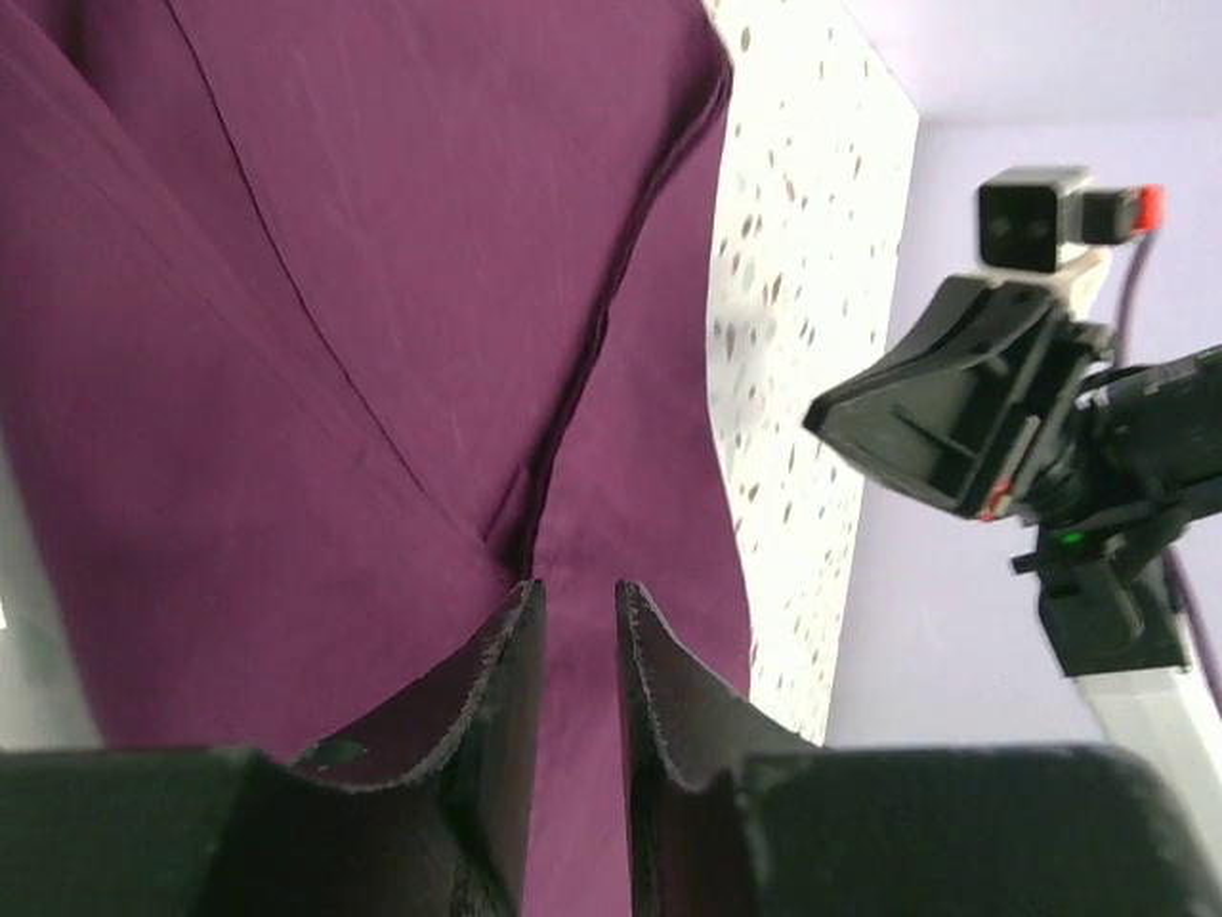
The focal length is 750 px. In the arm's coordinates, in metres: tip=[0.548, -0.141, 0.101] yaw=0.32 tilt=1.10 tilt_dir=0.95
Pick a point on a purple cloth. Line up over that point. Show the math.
Purple cloth: pixel (329, 247)
Spot straight below the gripper: (316, 510)
Gap right in the image ≈ 0.010 m
Gap up in the image ≈ 0.064 m
Image right, in the arm's axes = (cos(yaw), sin(yaw)) = (cos(0.32), sin(0.32)) = (0.949, 0.315)
Image up, in the arm's axes = (-sin(yaw), cos(yaw)) = (-0.315, 0.949)
Move = gap right × image right + gap up × image up = 0.010 × (0.949, 0.315) + 0.064 × (-0.315, 0.949) = (-0.011, 0.064) m
Goal = tip + move = (0.548, -0.141) + (-0.011, 0.064) = (0.537, -0.077) m
Length of the move = √((-0.011)² + 0.064²) = 0.065 m
Lined up before the move (within 0.02 m)? 0.065 ≥ 0.02, so no
